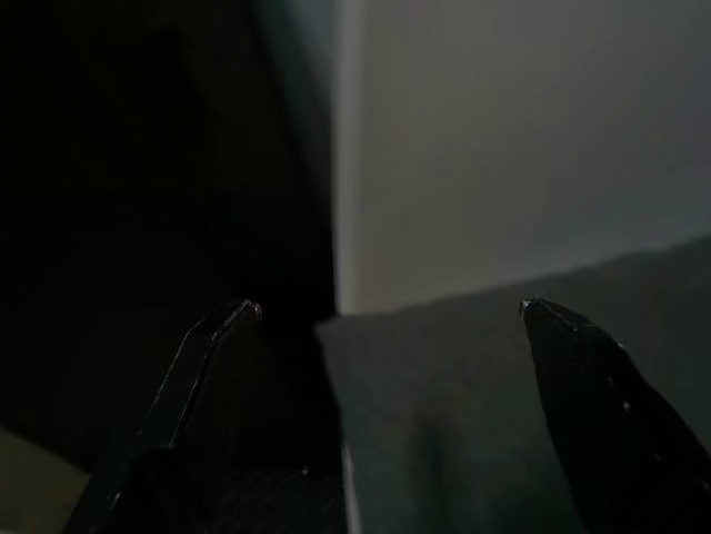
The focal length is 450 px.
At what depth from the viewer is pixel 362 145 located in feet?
1.16

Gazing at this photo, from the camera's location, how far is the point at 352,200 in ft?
1.24

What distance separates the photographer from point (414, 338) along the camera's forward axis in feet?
1.20

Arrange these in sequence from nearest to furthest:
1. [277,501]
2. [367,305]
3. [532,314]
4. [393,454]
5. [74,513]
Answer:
[74,513] < [532,314] < [393,454] < [367,305] < [277,501]

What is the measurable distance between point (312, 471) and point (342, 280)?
57.3cm

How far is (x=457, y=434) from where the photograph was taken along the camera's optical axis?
0.29m

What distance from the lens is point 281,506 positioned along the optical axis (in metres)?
0.84

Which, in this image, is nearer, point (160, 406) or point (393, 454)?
point (160, 406)

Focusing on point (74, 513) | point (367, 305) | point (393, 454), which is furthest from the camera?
point (367, 305)

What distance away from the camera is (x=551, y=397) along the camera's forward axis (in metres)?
0.10

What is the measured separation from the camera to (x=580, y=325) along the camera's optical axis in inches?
3.50

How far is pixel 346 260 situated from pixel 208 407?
0.33 meters

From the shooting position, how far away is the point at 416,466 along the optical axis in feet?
0.94

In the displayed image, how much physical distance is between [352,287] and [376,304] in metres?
0.03

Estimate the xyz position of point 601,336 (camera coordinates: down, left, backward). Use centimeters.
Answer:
(1.3, -4.6, -8.5)

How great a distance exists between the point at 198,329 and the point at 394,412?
251 millimetres

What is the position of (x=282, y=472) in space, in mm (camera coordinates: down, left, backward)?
(394, 146, -862)

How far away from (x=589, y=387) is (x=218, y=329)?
0.227 ft

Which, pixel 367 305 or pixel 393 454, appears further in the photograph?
pixel 367 305

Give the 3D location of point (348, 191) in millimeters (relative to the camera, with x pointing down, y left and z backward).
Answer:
(-61, 9, -376)

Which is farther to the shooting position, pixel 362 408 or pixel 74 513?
pixel 362 408

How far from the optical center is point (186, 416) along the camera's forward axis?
0.07 metres
